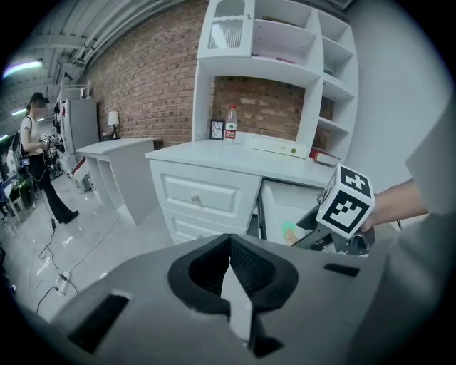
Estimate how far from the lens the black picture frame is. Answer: 77.2 cm
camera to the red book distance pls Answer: 48.0 cm
